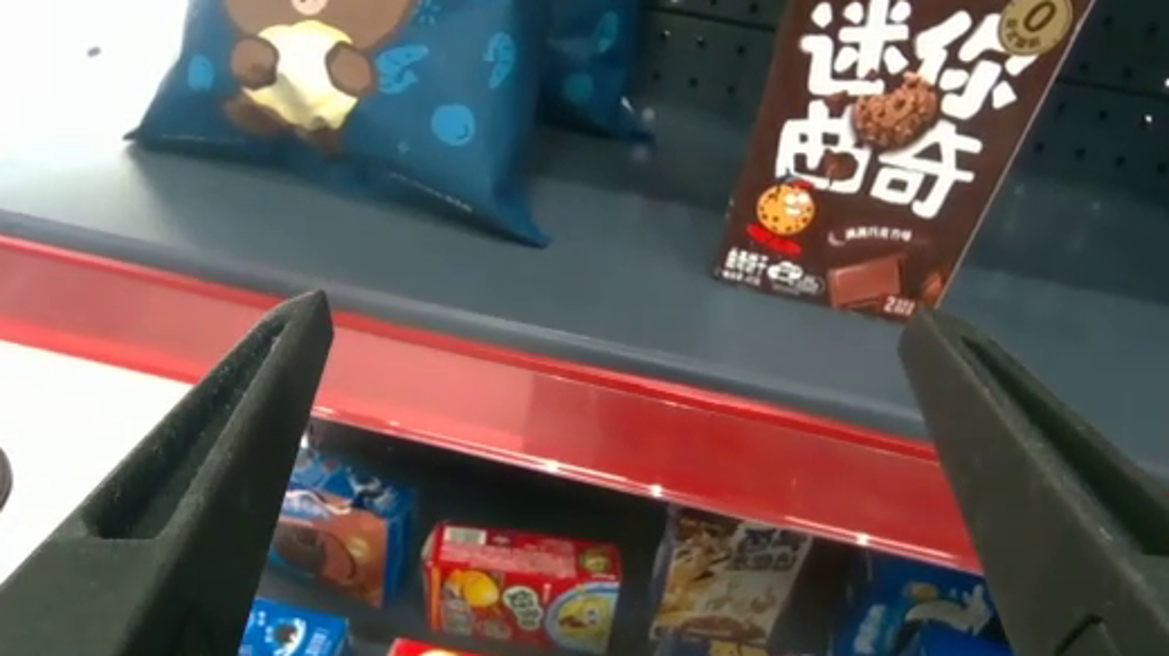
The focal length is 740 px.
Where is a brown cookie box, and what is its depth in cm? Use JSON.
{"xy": [925, 39], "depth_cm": 24.4}
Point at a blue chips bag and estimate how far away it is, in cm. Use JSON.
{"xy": [356, 75], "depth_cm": 29.0}
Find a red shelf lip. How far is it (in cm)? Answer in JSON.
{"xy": [675, 443], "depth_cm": 26.5}
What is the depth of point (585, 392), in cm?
26.6
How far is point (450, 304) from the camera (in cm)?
28.0
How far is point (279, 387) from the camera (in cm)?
10.6
